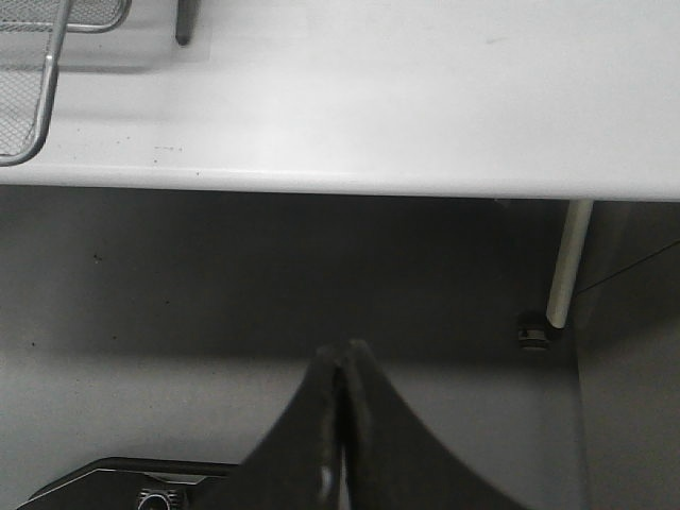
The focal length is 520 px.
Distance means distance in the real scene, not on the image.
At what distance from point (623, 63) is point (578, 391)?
82.3 centimetres

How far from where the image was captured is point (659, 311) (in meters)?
0.668

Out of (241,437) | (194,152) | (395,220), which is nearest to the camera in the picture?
(194,152)

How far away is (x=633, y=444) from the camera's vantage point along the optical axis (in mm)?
747

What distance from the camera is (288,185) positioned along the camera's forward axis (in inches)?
14.82

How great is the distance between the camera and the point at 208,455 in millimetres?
1019

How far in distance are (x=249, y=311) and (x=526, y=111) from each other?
84.0 cm

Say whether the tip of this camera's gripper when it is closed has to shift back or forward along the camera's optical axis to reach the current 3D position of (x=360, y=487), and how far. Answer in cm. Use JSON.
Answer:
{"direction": "back", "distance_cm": 4.2}

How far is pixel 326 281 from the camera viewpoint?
1134 millimetres

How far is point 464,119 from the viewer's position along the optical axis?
387 millimetres

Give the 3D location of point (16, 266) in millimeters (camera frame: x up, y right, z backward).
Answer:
(-50, -728, -1167)

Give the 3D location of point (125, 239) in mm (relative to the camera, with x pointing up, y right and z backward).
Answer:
(9, -491, -1178)

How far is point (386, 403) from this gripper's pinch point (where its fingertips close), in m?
0.032

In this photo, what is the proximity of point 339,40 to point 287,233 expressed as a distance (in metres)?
0.778

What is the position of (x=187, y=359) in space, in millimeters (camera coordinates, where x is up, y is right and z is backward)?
(-241, -325, -1085)

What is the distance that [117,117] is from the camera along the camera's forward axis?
1.297ft

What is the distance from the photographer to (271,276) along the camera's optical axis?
1140mm

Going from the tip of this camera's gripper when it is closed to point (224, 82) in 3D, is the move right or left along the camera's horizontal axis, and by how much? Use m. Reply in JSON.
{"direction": "left", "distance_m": 0.093}

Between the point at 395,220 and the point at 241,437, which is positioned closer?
the point at 241,437

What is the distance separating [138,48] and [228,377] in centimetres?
78.7

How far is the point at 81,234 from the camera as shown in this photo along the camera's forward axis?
46.71 inches

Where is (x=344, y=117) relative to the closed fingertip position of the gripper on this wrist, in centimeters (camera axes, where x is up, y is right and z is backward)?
(12.7, 0.0, -27.3)

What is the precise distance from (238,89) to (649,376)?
0.640 metres

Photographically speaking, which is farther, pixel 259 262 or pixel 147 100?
pixel 259 262

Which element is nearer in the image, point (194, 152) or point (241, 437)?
point (194, 152)

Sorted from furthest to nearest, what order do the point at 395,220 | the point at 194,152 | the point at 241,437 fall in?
1. the point at 395,220
2. the point at 241,437
3. the point at 194,152

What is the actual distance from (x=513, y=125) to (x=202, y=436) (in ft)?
2.931
